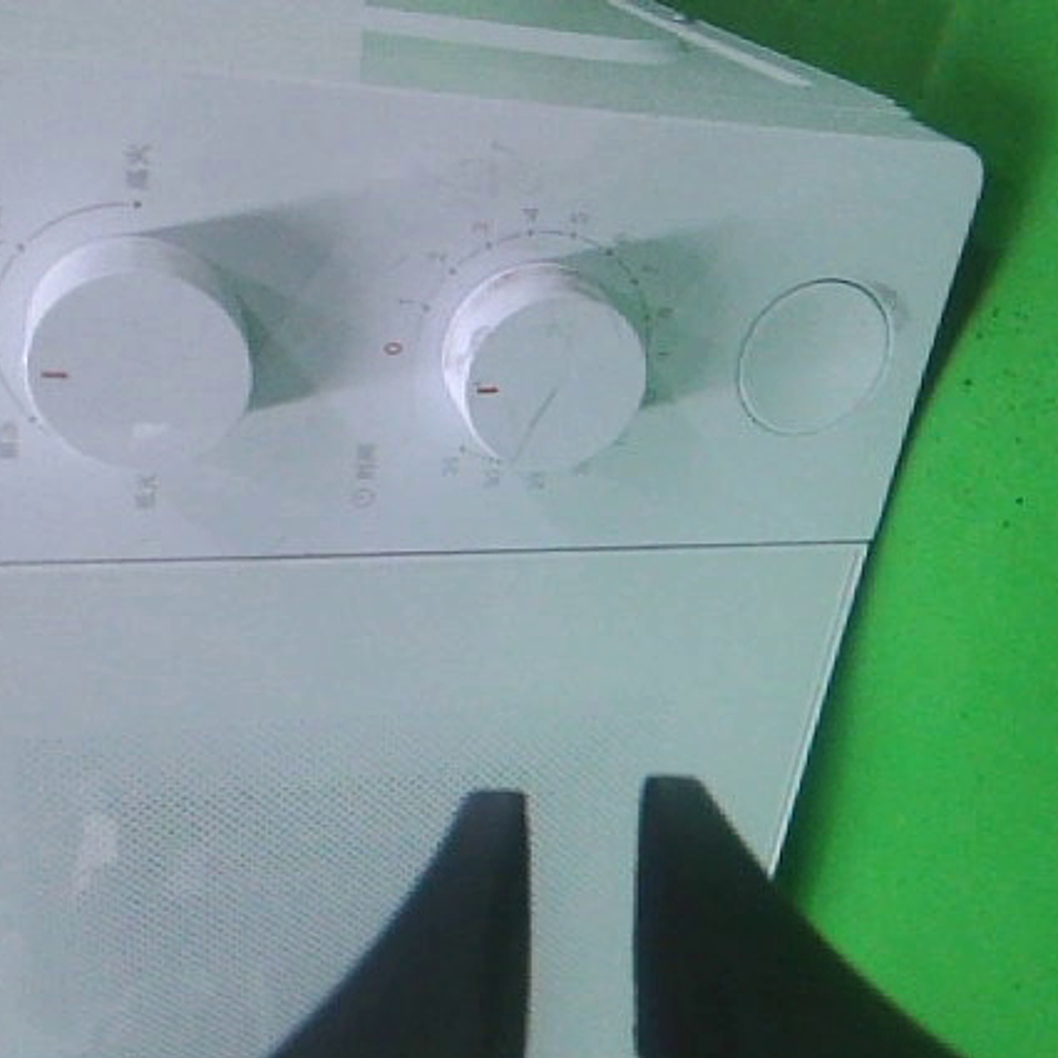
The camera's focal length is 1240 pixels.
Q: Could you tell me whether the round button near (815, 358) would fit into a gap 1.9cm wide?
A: no
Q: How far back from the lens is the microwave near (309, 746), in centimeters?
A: around 28.7cm
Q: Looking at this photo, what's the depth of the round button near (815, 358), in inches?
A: around 10.3in
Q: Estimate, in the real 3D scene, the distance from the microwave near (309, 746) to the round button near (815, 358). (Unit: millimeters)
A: around 143mm
